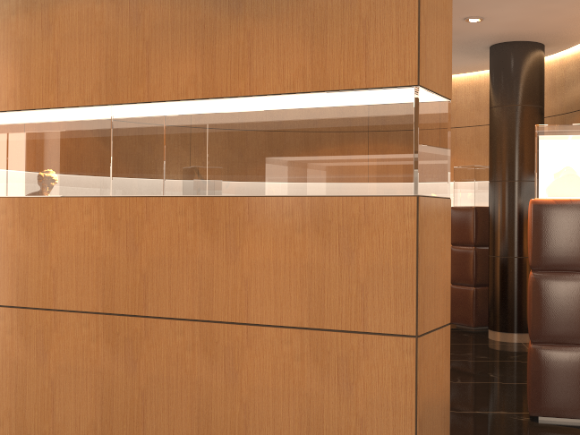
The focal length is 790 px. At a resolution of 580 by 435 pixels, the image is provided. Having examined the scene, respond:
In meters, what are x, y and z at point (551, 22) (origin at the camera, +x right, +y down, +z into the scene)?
(2.60, -1.94, 7.69)

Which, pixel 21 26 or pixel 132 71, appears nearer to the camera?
pixel 132 71

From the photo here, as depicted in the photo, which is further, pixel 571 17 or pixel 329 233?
pixel 571 17

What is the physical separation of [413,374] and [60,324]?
169cm

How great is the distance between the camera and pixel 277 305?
315 cm

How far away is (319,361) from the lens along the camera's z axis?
3.06 m

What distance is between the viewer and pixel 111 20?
3556 millimetres

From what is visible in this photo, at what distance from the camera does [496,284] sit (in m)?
8.67

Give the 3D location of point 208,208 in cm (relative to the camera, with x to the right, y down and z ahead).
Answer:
(-34, -4, 331)

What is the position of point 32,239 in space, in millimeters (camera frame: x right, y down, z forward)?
(-1182, 100, 3771)

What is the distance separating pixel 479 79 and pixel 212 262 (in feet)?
26.3

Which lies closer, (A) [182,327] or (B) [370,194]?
(B) [370,194]

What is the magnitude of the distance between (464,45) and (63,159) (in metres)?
6.15

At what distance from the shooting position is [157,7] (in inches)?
135

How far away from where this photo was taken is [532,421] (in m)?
5.26

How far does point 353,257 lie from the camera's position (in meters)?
3.00

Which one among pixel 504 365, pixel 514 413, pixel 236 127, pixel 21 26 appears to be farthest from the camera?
pixel 504 365

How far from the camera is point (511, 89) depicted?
28.1 feet

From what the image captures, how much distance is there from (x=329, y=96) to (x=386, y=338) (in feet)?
3.11

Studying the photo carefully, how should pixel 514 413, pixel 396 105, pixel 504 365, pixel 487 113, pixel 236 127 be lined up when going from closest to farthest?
pixel 396 105 < pixel 236 127 < pixel 514 413 < pixel 504 365 < pixel 487 113

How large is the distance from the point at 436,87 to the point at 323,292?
91 cm

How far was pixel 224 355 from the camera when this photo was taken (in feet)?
10.7

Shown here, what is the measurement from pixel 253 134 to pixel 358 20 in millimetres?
622
